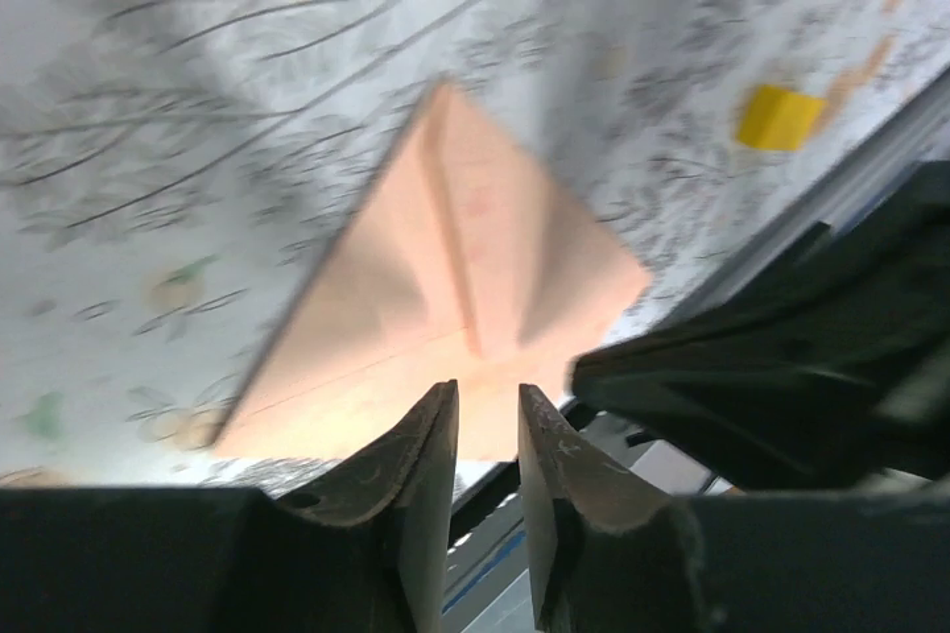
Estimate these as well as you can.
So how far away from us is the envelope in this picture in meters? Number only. 0.184
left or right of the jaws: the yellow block right
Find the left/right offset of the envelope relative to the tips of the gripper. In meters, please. 0.003 to the left
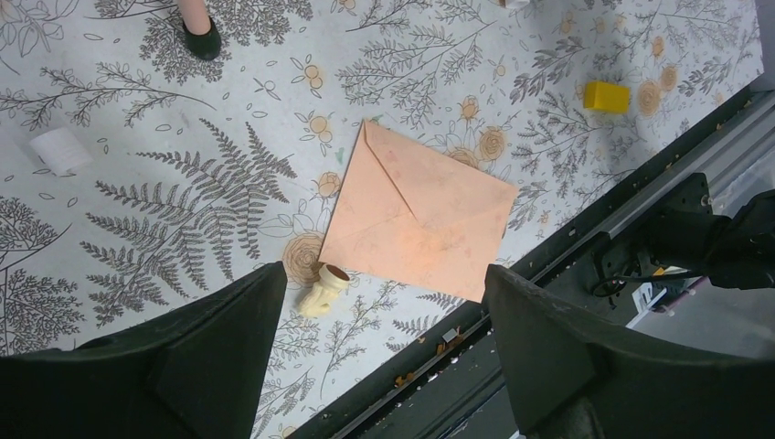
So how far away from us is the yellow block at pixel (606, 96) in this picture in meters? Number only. 0.387
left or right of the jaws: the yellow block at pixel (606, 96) right
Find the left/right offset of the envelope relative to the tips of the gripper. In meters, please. 0.028 to the right
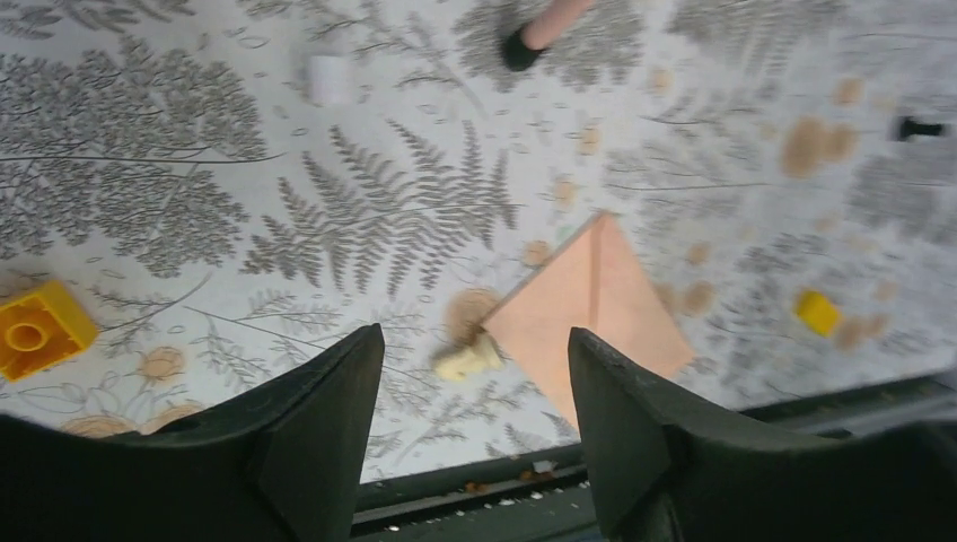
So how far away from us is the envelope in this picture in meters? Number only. 0.335
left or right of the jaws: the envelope right
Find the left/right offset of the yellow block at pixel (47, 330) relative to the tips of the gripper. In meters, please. 0.188 to the left
